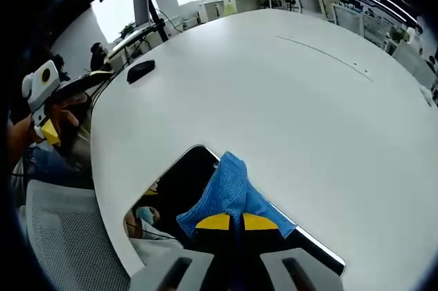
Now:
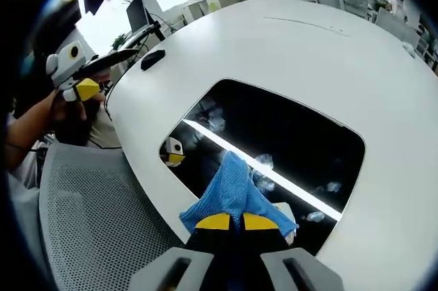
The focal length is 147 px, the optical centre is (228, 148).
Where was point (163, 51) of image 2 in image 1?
[153, 63]
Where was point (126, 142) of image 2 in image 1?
[99, 182]
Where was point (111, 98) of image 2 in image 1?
[96, 106]
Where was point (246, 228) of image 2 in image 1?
on the gripper
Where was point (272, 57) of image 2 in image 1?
[276, 113]
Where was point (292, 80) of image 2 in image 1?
[293, 169]
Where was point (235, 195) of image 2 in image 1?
moved
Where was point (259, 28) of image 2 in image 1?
[269, 52]
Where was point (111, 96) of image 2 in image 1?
[97, 104]
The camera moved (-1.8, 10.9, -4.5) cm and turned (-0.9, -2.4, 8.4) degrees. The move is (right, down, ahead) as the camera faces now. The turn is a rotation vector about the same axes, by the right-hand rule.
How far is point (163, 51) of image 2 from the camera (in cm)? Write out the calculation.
Same point in image 1: (153, 63)
Lens distortion: too large to triangulate
Depth: about 38.0 cm
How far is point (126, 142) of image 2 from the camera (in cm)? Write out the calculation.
Same point in image 1: (99, 182)
Lens distortion: too large to triangulate
Depth: about 24.4 cm
